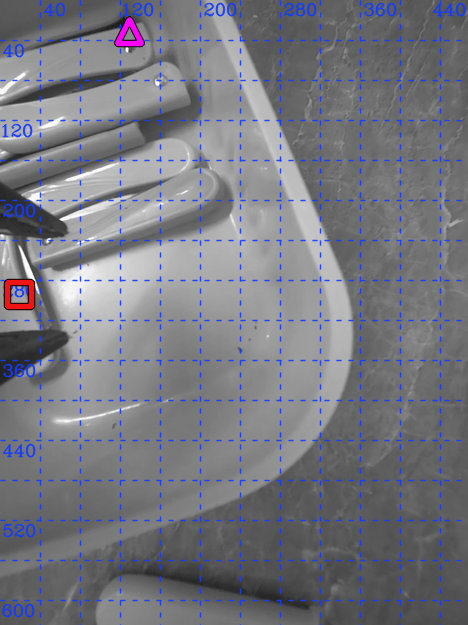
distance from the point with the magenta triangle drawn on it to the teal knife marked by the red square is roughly 144 millimetres
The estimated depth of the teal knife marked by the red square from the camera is 133 millimetres.
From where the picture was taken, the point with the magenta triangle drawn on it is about 119 millimetres away.
